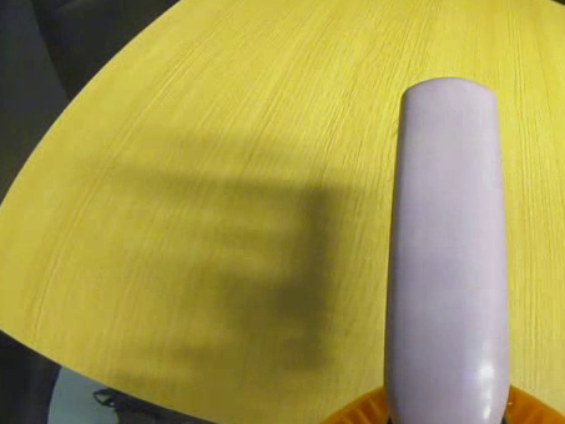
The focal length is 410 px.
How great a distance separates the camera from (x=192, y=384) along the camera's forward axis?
226 mm

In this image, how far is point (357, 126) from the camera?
0.322 meters

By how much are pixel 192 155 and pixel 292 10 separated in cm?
24.4

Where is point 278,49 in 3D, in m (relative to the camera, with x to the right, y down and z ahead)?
(-0.016, -0.181, 0.374)

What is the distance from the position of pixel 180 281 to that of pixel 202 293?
0.019 metres

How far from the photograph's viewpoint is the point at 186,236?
0.276m

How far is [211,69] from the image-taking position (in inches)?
14.15

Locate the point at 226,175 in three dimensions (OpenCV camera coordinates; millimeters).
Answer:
(-44, -30, 300)

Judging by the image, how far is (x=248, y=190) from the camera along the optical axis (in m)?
0.293

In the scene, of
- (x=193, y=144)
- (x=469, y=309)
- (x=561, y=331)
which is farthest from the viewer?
(x=193, y=144)

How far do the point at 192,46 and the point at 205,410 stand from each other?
35.9 cm

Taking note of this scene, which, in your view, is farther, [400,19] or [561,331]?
[400,19]

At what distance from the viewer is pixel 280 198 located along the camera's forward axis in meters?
0.289

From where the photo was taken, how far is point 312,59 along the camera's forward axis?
367 mm

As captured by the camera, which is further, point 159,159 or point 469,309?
point 159,159

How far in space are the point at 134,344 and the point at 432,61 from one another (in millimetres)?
395

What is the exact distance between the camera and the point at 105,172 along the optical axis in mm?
303

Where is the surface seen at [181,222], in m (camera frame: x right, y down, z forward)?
(-0.074, 0.008, 0.282)

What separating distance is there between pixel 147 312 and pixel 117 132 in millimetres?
170

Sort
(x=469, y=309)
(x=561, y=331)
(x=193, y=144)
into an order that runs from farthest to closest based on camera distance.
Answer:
1. (x=193, y=144)
2. (x=561, y=331)
3. (x=469, y=309)

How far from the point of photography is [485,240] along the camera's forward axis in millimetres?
105

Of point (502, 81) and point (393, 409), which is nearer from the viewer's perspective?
point (393, 409)

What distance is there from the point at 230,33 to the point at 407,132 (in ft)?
1.102
